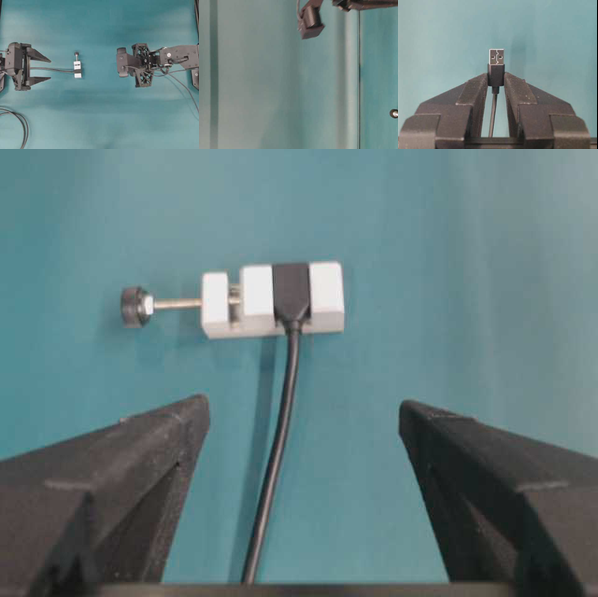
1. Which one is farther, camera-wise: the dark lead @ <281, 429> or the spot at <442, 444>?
The dark lead @ <281, 429>.
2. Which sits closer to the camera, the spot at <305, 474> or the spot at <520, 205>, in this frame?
The spot at <305, 474>.
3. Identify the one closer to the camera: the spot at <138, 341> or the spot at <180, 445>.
The spot at <180, 445>.
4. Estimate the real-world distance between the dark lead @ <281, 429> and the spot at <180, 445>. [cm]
Around 12.3 cm.
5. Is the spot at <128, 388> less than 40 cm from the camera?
Yes.
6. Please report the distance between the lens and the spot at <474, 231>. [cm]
Around 30.7 cm.
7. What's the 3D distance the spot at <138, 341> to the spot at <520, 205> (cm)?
Around 21.0 cm.
